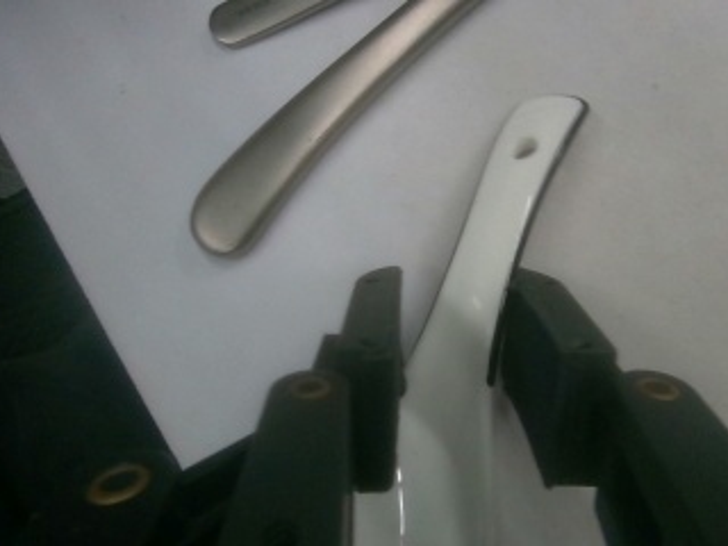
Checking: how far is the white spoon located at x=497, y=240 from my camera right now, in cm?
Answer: ~9.9cm
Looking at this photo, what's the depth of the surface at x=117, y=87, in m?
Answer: ~0.138m
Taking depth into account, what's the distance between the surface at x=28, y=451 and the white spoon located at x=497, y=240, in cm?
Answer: ~19.9cm
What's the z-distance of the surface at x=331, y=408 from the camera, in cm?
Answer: ~6.2cm
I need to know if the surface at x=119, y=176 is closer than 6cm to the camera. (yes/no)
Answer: no
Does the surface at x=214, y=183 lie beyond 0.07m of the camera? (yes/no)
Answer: yes
